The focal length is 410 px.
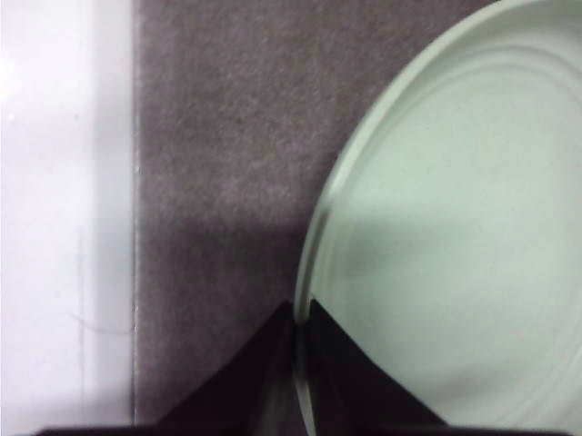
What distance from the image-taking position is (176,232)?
0.509 feet

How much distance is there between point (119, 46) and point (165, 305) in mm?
94

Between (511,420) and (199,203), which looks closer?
(199,203)

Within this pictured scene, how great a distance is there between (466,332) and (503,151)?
0.266 ft

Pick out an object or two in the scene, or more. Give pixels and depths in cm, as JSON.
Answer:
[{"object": "pale strip", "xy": [64, 219], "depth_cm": 14.1}, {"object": "green plate", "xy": [455, 228], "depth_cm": 16.8}]

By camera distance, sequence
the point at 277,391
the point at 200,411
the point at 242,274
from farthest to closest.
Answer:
the point at 242,274 → the point at 277,391 → the point at 200,411

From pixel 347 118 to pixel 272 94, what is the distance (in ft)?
0.11

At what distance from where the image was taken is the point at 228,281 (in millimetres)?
165

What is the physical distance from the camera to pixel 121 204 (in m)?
0.15

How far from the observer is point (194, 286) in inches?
6.28

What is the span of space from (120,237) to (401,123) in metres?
0.11

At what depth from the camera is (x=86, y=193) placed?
0.14 meters

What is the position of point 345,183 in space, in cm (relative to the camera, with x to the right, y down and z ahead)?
(1.5, -1.1, 13.1)

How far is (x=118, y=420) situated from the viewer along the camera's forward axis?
0.15 meters

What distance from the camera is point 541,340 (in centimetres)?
19.9

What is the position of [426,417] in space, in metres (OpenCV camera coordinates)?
(0.021, 0.033, 0.068)

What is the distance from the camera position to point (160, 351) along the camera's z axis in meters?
0.16

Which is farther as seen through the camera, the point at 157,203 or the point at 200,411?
the point at 157,203
